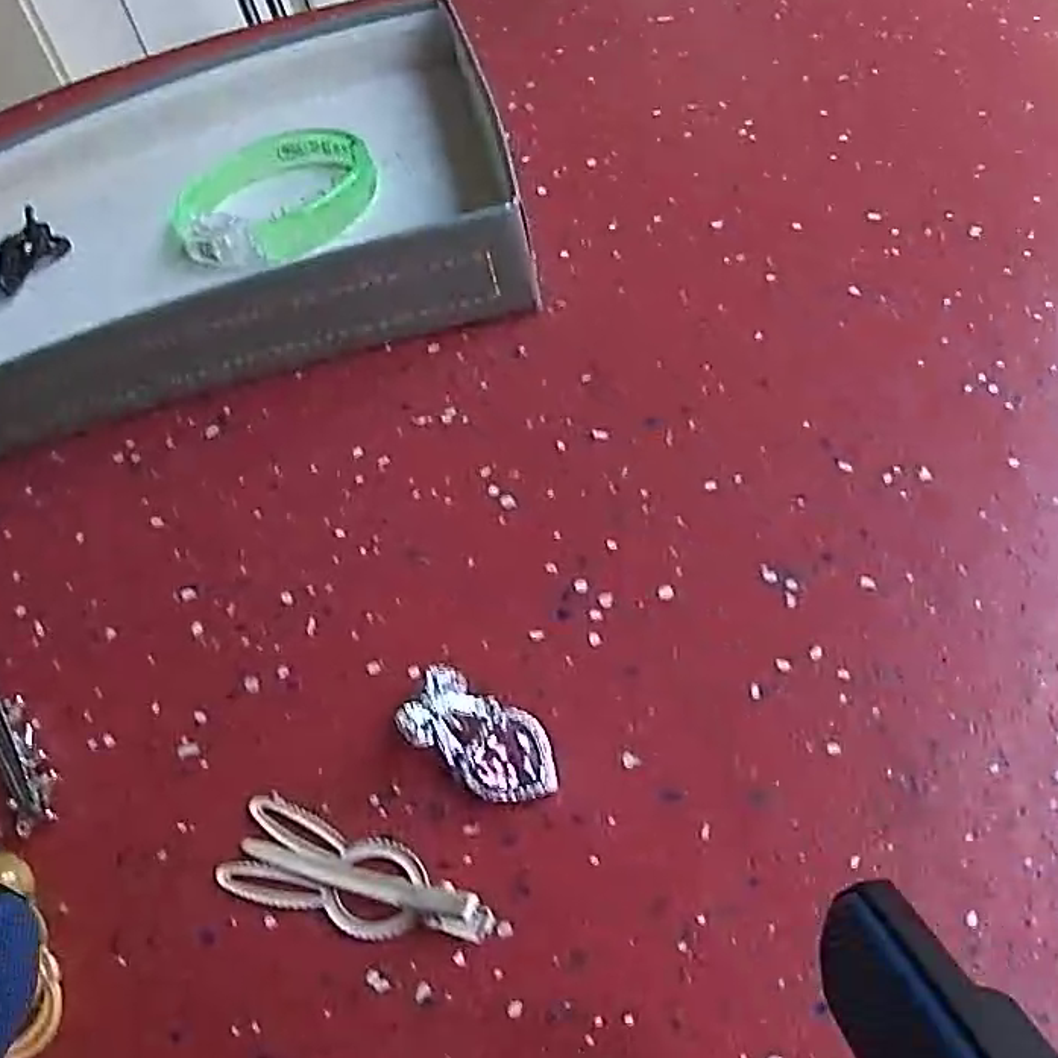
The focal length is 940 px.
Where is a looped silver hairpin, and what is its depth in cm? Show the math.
Pixel: (352, 888)
Opposite edges: (345, 934), (382, 838)
Apparent span = sqrt((382 - 345)^2 + (934 - 838)^2) = 103 px
Real span: about 2.0 cm
Depth = focal length * real span / apparent span = 940 * 2.0 / 103 = 18.3 cm
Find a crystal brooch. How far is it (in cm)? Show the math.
Pixel: (481, 747)
Opposite edges: (412, 692), (555, 793)
Apparent span = sqrt((555 - 412)^2 + (793 - 692)^2) = 175 px
Real span: about 3.3 cm
Depth = focal length * real span / apparent span = 940 * 3.3 / 175 = 17.7 cm
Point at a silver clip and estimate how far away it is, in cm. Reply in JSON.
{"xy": [3, 736], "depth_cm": 20.9}
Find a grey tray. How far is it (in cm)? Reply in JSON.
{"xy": [147, 365], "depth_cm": 25.8}
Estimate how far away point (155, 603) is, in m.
0.231
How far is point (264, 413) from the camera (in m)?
0.261
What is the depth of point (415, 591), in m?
0.212
